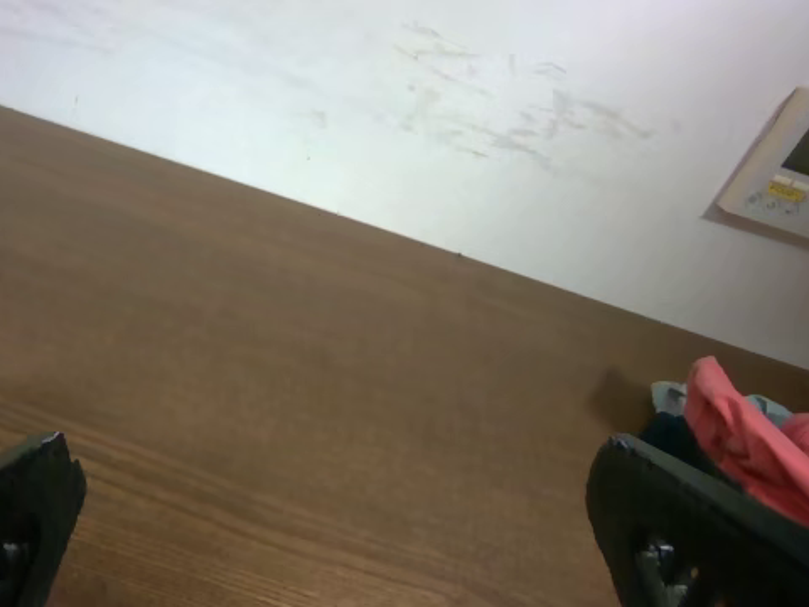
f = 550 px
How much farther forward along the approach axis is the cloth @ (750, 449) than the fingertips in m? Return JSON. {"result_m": 0.19}
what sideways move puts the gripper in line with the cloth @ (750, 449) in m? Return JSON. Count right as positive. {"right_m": 0.26}
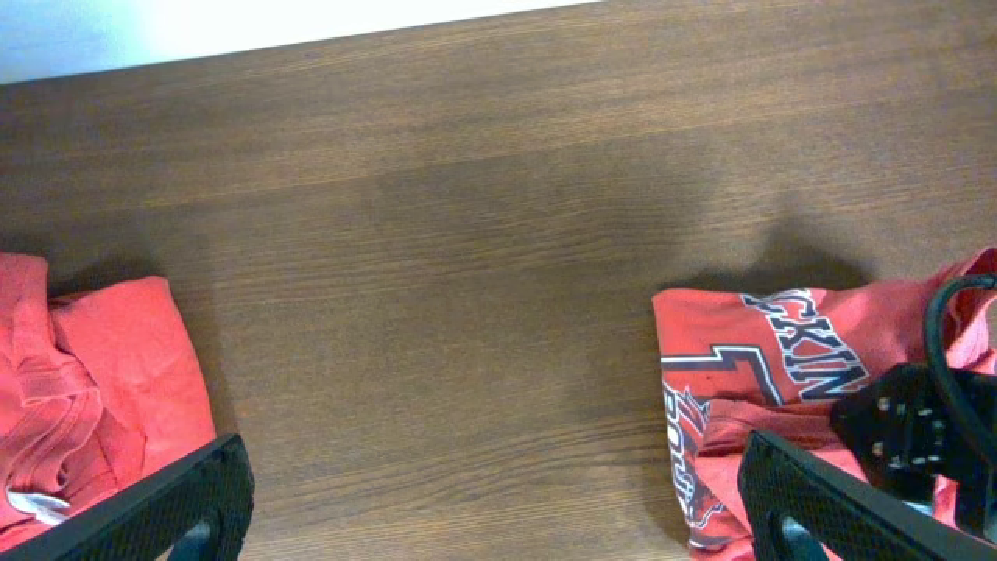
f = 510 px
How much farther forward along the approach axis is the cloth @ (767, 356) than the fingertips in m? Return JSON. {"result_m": 0.21}
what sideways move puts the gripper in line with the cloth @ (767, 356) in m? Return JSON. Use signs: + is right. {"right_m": 0.18}
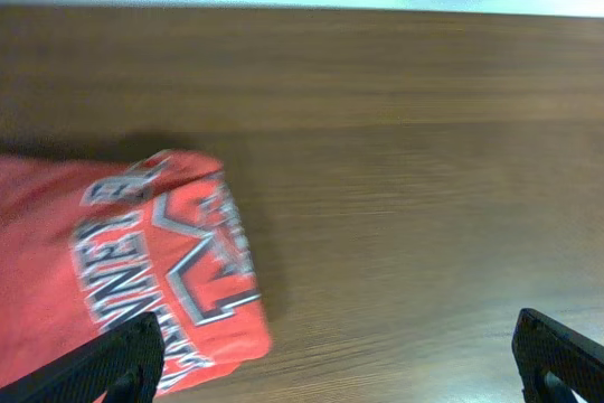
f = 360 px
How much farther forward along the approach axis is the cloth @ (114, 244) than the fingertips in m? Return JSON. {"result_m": 0.17}
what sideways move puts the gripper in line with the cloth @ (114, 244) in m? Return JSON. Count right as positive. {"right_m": -0.18}
